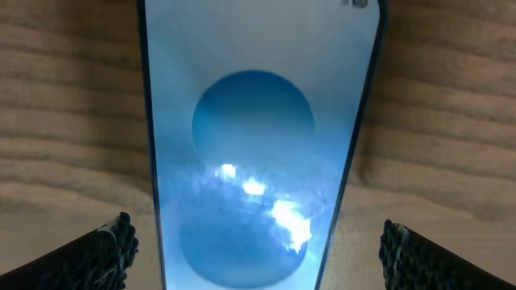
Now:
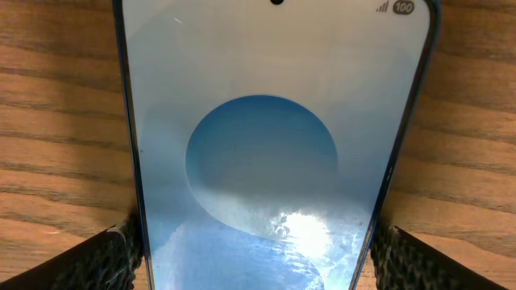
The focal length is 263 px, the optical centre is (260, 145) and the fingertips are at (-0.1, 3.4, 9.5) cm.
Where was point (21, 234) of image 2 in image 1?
[44, 199]
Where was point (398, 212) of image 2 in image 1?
[367, 172]
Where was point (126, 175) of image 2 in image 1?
[141, 142]
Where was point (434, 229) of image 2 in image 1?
[396, 187]
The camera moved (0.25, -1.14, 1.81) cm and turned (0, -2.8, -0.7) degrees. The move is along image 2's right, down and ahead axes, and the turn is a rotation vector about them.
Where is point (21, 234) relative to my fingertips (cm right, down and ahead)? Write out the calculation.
Same point in image 1: (44, 199)
Lens distortion: small
Corrected for the turn = (44, 199) rotated by (0, 2.8, 0.7) degrees = (64, 195)
Parallax in x = 64 - 21 = 43 px
Pixels from centre = 64 - 260 = -196 px
Depth = (focal length · move right - pixels from centre · move ahead) / parallax = (263 · 0.25 - (-196) · 1.81) / 43 = (65.75 - (-354.76)) / 43 = 420.51 / 43 = 9.8 cm
Right of the camera = (x - centre x) · depth / focal length = (21 - 260) · 9.8 / 263 = -8.9 cm
Down from the camera = (y - centre y) · depth / focal length = (234 - 145) · 9.8 / 263 = 3.3 cm
Offset = (right, down, depth) - fingertips = (-8.9, 3.3, 9.8) - (-0.1, 3.4, 9.5) = (-8.8, -0.1, 0.3) cm
Between the fingers? no
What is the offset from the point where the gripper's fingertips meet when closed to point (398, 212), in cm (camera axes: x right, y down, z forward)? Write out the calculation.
Same point in image 1: (367, 172)
Lens distortion: small
Corrected for the turn = (367, 172) rotated by (0, 2.8, 0.7) degrees = (382, 174)
Parallax in y = 174 - 212 = -38 px
Pixels from centre = 174 - 145 = 29 px
Depth = (focal length · move down - pixels from centre · move ahead) / parallax = (263 · (-1.14) - 29 · 1.81) / (-38) = (-299.82 - 52.49) / (-38) = -352.31 / (-38) = 9.3 cm
Right of the camera = (x - centre x) · depth / focal length = (398 - 260) · 9.3 / 263 = 4.9 cm
Down from the camera = (y - centre y) · depth / focal length = (212 - 145) · 9.3 / 263 = 2.4 cm
Offset = (right, down, depth) - fingertips = (4.9, 2.4, 9.3) - (-0.1, 3.4, 9.5) = (5.0, -1.0, -0.2) cm
Between the fingers? no
